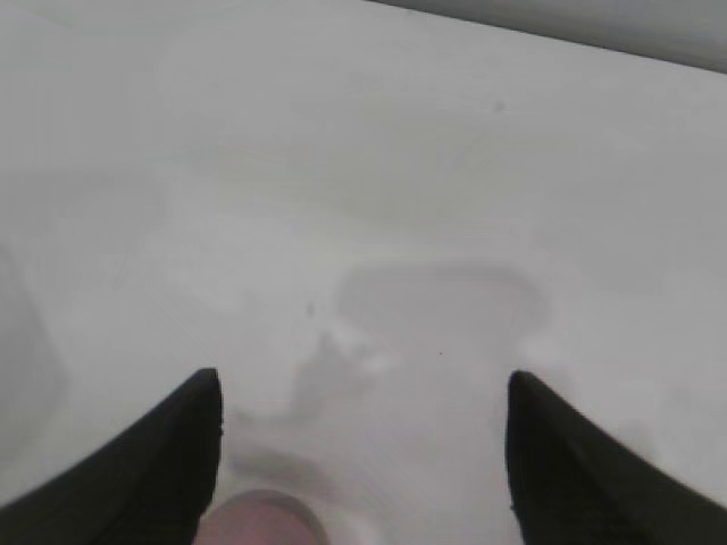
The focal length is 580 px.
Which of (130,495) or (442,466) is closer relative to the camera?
(130,495)

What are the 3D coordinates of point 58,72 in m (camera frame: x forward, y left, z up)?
(0.271, 0.142, 0.087)

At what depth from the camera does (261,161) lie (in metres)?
0.25

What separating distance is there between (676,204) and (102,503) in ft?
0.72

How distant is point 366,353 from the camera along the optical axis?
230 mm

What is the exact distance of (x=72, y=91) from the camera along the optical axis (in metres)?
0.27

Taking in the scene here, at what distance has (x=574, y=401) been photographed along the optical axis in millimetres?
217

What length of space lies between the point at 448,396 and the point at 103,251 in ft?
0.52

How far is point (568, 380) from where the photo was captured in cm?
21.8

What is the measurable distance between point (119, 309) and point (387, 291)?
0.373 feet

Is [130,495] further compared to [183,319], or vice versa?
[183,319]

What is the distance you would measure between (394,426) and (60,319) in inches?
5.83

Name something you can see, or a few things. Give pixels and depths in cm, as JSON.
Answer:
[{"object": "peach", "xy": [262, 525], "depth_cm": 20.0}]

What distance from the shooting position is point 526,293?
0.741 feet

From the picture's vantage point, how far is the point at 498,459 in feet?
0.71

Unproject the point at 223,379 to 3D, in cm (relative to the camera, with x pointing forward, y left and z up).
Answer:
(23.6, 5.8, -4.8)

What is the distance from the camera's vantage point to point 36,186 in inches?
10.33
